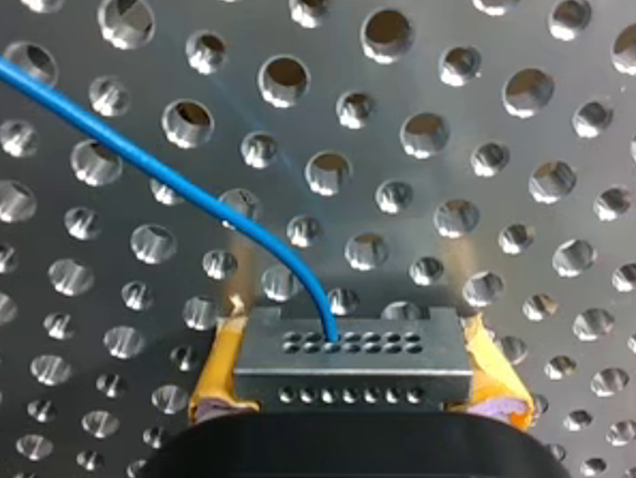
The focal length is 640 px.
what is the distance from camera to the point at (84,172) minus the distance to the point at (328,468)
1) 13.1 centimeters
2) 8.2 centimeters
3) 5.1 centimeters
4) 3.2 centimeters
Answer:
3
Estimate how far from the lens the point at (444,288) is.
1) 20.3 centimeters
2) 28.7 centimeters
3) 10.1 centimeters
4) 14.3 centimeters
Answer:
4
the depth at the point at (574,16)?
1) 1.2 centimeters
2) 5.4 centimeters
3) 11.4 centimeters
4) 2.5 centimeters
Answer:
3
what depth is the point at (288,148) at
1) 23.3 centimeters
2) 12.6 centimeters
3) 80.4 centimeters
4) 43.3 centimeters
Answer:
2
